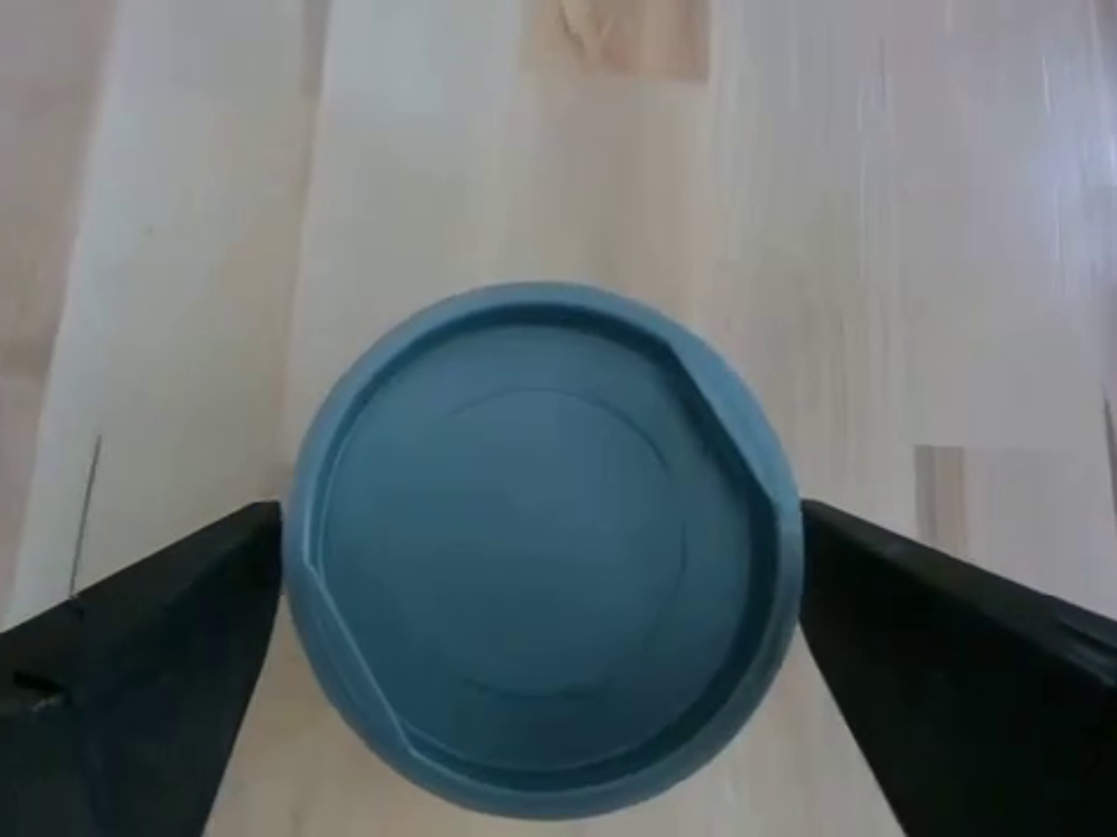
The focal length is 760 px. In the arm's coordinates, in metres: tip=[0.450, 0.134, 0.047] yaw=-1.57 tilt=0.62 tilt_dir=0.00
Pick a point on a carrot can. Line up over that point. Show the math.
Carrot can: at (541, 610)
Spot straight below the gripper: (553, 546)
Error right in the picture: about -0.003 m
Error up in the picture: about -0.009 m
Picture right, in the arm's axes = (cos(yaw), sin(yaw)) = (cos(-1.57), sin(-1.57)) = (0.001, -1.000)
Picture up, in the arm's axes = (-sin(yaw), cos(yaw)) = (1.000, 0.001)
Move = error right * picture right + error up * picture up = -0.003 * (0.001, -1.000) + (-0.009) * (1.000, 0.001) = (-0.009, 0.003) m
New position = tip + move = (0.450, 0.134) + (-0.009, 0.003) = (0.441, 0.137) m
Distance to move = sqrt((-0.009)^2 + 0.003^2) = 0.009 m
Lined up already (within 0.02 m)? 0.009 < 0.02, so yes
